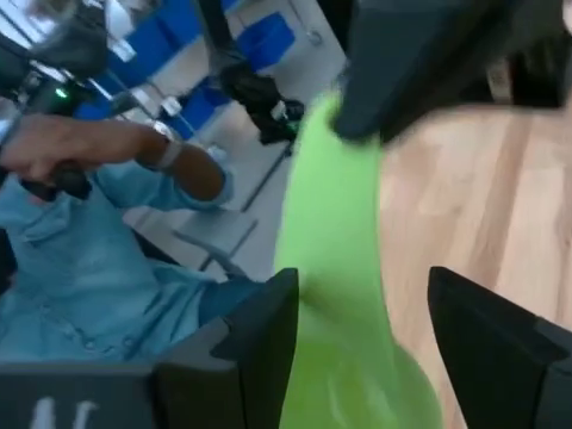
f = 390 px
Of the spot at x=244, y=312 and the spot at x=434, y=161, which is a longer way from the camera? The spot at x=434, y=161 is the farther one.
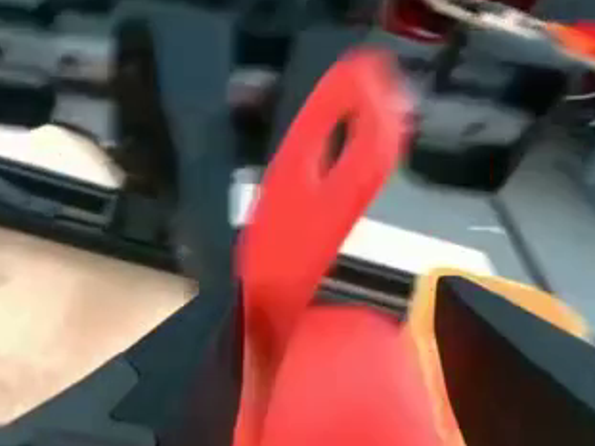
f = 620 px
Of the spot at x=555, y=267 and the spot at x=440, y=64, which is a longer way from the camera? The spot at x=555, y=267 is the farther one.
